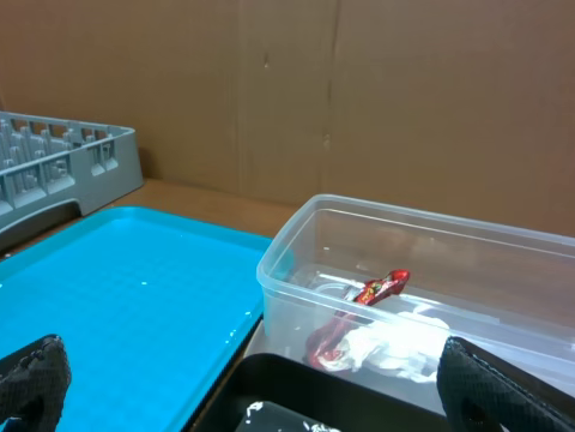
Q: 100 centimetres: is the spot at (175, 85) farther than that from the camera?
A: nope
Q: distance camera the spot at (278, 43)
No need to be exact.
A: around 56 centimetres
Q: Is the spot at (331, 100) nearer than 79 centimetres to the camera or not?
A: yep
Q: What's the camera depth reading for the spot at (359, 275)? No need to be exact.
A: around 44 centimetres
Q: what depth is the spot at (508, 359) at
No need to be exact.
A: around 24 centimetres
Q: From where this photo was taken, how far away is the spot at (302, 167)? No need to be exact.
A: around 63 centimetres
